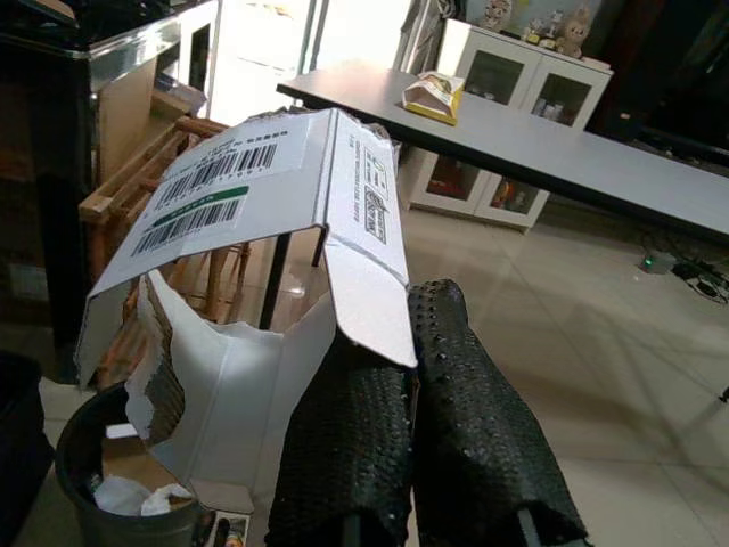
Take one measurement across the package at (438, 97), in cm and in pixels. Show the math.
True span: about 10.3 cm
Endpoints: (405, 89), (459, 102)
Span in the image = sqrt((459 - 405)^2 + (102 - 89)^2) = 56 px
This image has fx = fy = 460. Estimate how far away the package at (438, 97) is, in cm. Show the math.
Distance from the camera = focal length * true span / span in the image = 460 * 10.3 / 56 = 84.6 cm
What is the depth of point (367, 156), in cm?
11.8
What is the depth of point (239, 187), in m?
0.097
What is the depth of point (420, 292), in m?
0.089
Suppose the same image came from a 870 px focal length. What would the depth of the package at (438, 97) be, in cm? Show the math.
Distance from the camera = focal length * true span / span in the image = 870 * 10.3 / 56 = 160.0 cm
